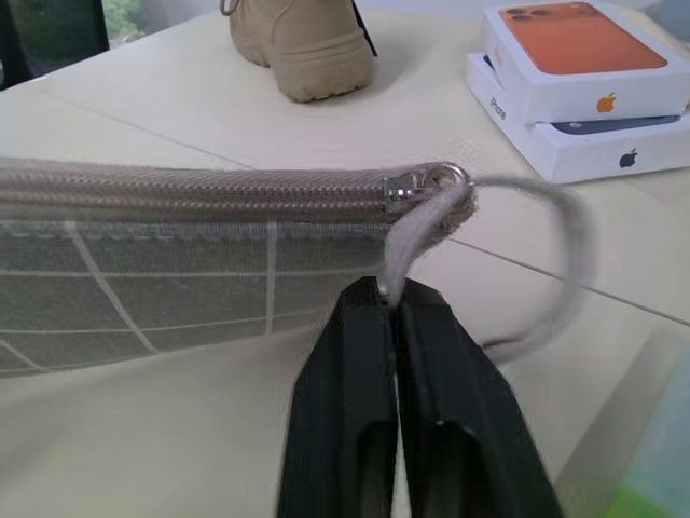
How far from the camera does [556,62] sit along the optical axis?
272 millimetres

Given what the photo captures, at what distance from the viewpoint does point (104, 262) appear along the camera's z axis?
0.307ft

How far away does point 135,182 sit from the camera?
0.278 ft

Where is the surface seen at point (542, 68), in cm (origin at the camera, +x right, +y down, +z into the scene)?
(12.8, -12.1, 26.8)

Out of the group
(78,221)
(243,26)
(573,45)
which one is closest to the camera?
(78,221)

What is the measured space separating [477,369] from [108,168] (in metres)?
0.08

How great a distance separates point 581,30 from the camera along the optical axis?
308 mm

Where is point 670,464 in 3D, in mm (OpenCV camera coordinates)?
(110, 69, 141)

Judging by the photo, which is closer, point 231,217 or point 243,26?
point 231,217

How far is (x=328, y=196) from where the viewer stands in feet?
0.30

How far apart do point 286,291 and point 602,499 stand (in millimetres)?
122

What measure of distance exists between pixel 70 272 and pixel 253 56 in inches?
16.14

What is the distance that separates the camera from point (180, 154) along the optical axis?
352mm

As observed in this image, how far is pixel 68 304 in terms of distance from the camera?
106 millimetres

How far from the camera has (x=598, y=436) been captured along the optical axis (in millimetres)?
153

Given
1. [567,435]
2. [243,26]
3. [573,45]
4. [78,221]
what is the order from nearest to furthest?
1. [78,221]
2. [567,435]
3. [573,45]
4. [243,26]

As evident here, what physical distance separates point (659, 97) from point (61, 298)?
12.74 inches

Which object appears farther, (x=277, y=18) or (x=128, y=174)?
(x=277, y=18)

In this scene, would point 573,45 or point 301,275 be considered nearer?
point 301,275

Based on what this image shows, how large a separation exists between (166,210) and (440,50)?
44.8 cm

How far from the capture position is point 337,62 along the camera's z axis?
0.37 metres

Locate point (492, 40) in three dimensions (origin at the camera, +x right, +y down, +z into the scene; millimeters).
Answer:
(120, -172, 334)

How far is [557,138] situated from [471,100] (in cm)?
12.2
